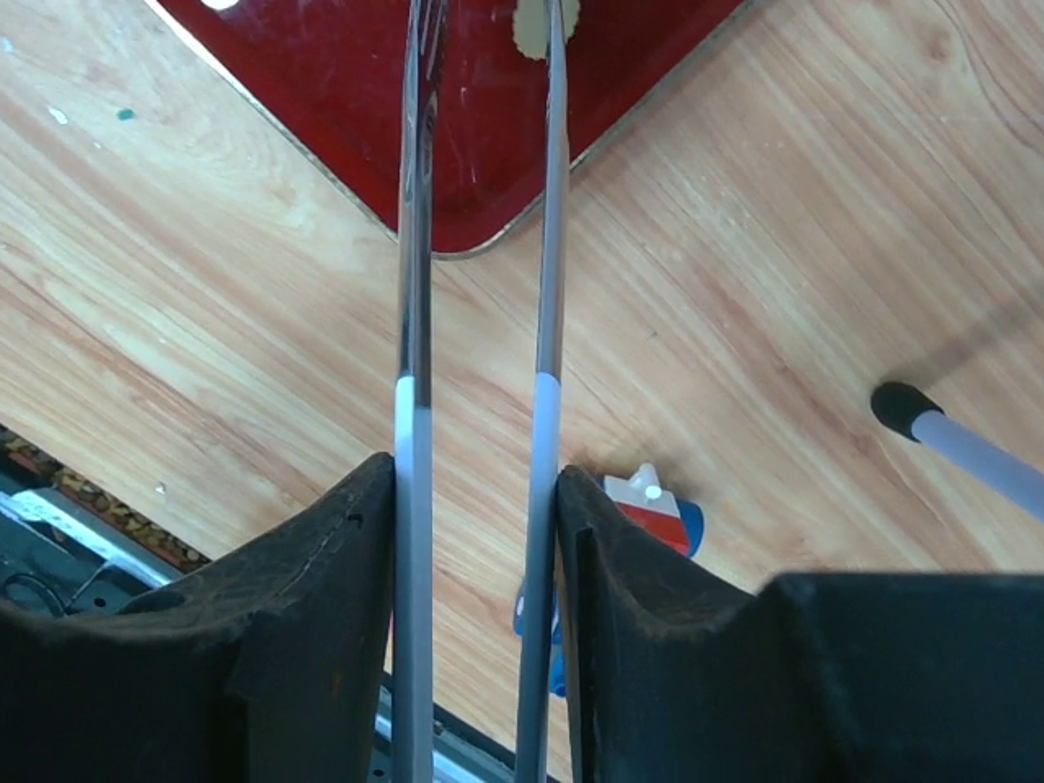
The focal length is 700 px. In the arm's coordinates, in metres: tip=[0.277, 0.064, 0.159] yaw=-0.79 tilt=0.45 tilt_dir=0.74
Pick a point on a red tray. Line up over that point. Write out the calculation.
Red tray: pixel (310, 53)
Going straight down, the gripper lands at: (485, 284)
Gap right in the image ≈ -0.059 m
Gap up in the image ≈ 0.085 m
Image right, in the arm's axes = (cos(yaw), sin(yaw)) = (cos(-0.79), sin(-0.79)) = (0.704, -0.710)
Image up, in the arm's axes = (-sin(yaw), cos(yaw)) = (0.710, 0.704)
Move = gap right * image right + gap up * image up = -0.059 * (0.704, -0.710) + 0.085 * (0.710, 0.704) = (0.019, 0.102) m
New position = tip + move = (0.277, 0.064) + (0.019, 0.102) = (0.296, 0.166) m
Length of the move = sqrt(0.019^2 + 0.102^2) = 0.104 m
Lined up to begin with (within 0.02 m)? 0.104 >= 0.02, so no
